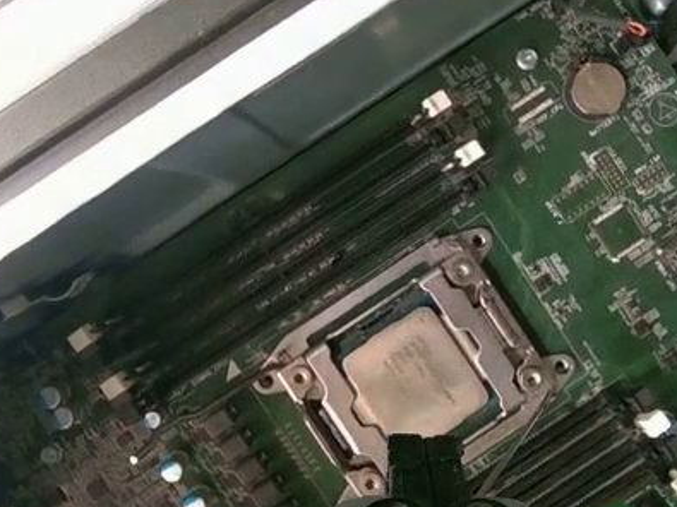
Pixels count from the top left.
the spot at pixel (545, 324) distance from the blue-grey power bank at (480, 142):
Can't see any blue-grey power bank.
